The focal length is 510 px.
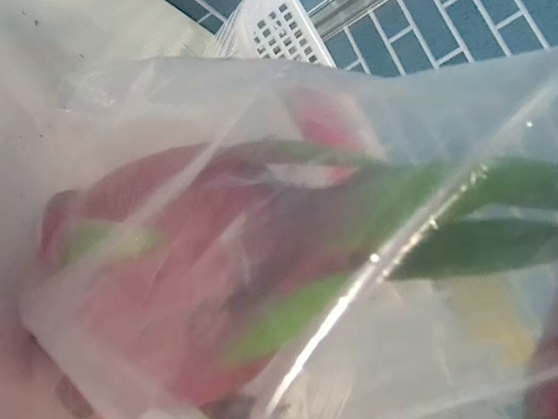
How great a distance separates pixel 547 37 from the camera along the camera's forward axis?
0.646 m

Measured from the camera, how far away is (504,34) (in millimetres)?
663

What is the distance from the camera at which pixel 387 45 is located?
71.6cm

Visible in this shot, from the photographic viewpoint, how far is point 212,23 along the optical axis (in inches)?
24.69

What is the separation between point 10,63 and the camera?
0.246 m

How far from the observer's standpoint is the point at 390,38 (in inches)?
28.08

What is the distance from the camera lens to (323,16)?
722 millimetres

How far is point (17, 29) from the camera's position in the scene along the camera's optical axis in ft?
0.861

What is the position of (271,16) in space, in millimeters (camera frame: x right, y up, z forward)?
(-9, 189, 520)

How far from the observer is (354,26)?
0.731m
